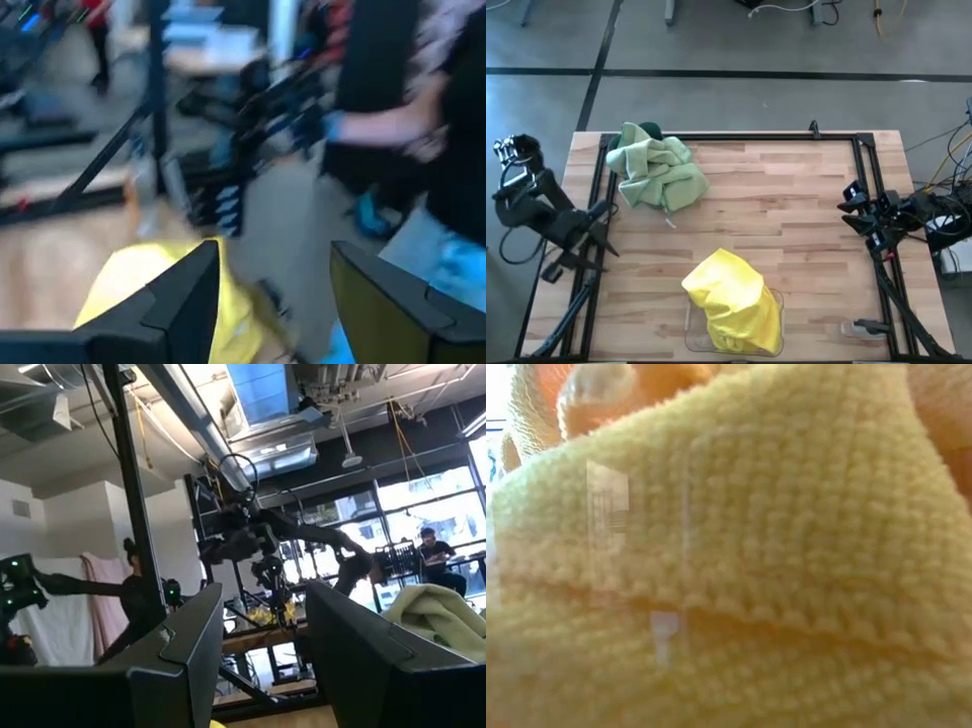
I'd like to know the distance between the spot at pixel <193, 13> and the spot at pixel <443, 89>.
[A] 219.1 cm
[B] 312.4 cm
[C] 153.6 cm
[A] 219.1 cm
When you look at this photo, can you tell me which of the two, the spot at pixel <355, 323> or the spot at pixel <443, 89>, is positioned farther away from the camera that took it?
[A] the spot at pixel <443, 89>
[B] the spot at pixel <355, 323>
[A] the spot at pixel <443, 89>
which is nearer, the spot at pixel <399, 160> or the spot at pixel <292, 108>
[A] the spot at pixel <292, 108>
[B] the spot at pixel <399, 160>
[A] the spot at pixel <292, 108>
